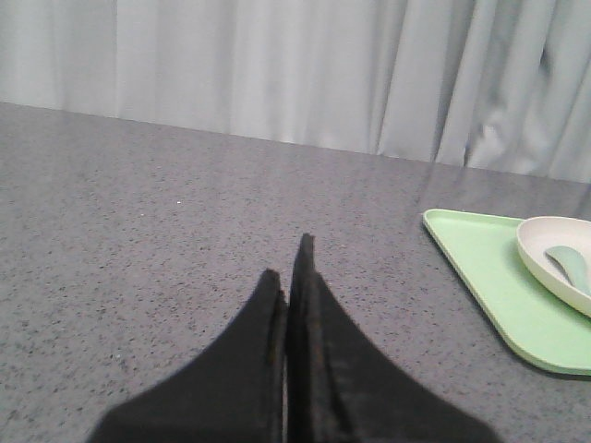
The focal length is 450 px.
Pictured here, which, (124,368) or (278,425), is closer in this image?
(278,425)

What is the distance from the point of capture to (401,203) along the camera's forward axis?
62.5 cm

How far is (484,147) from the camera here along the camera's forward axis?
825mm

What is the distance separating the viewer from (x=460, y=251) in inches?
20.36

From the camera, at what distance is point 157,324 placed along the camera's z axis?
334 mm

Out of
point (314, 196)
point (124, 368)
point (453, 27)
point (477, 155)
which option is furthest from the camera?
point (477, 155)

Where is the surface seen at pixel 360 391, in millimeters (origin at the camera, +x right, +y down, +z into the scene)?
(9, 27, 64)

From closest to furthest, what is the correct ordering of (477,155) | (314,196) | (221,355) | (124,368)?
(221,355), (124,368), (314,196), (477,155)

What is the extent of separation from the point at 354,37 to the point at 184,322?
55.1cm

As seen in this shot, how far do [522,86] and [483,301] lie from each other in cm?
51.0

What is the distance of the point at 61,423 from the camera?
0.253 metres

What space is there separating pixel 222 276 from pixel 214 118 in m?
0.426

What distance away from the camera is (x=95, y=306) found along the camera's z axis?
0.340 m

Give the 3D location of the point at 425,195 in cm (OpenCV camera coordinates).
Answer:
(19.0, -0.9, 67.0)

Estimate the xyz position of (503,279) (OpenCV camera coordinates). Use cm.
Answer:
(21.6, 8.1, 47.4)

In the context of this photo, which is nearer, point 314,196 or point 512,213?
point 314,196

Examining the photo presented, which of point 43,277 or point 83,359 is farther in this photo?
point 43,277

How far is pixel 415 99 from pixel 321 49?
0.179m

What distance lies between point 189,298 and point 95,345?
0.261 feet

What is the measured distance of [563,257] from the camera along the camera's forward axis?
503mm

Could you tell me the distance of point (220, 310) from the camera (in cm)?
35.9

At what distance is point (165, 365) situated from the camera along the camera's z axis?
0.987ft

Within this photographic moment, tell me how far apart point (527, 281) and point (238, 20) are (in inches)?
21.26
